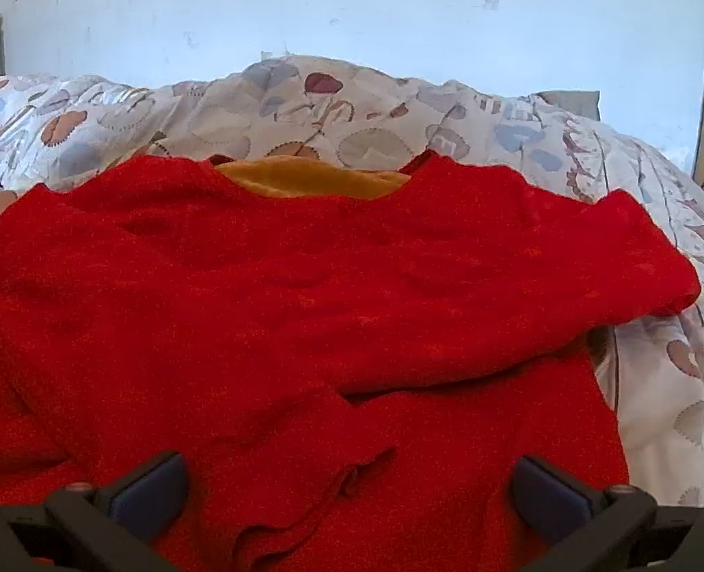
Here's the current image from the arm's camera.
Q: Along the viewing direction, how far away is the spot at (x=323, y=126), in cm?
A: Depth: 47.9 cm.
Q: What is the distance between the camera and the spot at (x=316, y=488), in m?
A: Around 0.133 m.
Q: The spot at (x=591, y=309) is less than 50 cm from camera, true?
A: Yep.
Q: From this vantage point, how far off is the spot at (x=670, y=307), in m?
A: 0.238 m from the camera.
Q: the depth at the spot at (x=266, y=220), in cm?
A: Roughly 30.8 cm from the viewpoint.
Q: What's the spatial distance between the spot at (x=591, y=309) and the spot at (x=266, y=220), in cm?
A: roughly 19.4 cm
